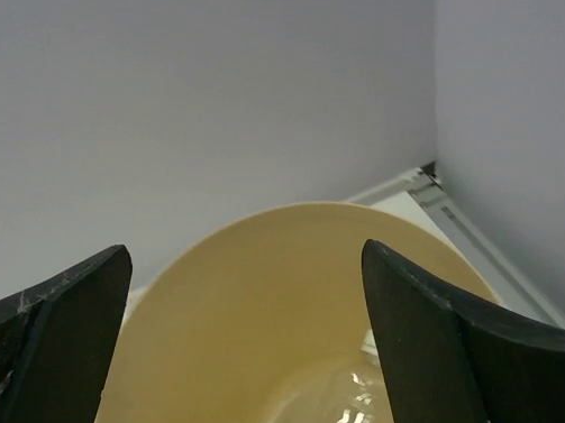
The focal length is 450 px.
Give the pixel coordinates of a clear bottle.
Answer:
(362,422)

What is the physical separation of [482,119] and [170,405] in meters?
0.423

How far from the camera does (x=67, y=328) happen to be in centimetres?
10.2

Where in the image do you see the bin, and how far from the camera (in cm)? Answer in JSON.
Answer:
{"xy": [225, 305], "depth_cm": 33.0}

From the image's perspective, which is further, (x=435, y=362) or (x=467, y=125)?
(x=467, y=125)

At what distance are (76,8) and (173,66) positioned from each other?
9.8 centimetres

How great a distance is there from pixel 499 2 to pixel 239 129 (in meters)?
0.279

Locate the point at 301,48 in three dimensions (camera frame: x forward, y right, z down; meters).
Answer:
(0.459, 0.020, -0.170)

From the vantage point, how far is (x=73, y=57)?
1.277 ft

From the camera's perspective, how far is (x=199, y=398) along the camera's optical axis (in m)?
0.325

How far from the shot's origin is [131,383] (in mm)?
277

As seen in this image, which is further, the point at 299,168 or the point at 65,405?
the point at 299,168

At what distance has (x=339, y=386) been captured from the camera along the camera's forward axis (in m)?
0.379

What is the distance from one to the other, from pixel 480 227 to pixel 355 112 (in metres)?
0.228

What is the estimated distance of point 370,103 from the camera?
21.20 inches

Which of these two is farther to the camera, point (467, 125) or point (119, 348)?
point (467, 125)

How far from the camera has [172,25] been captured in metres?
0.400

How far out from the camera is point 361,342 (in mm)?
379

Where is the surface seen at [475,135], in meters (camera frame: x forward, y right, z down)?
(0.523, 0.224, -0.089)
